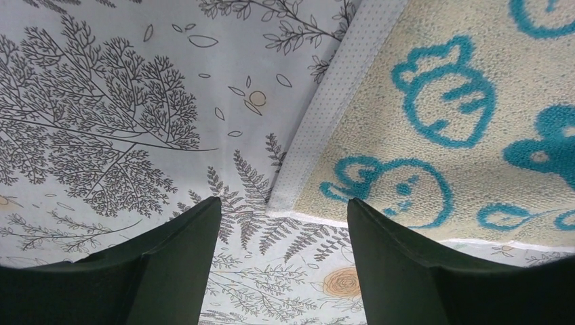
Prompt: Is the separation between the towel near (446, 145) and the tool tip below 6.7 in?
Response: Yes.

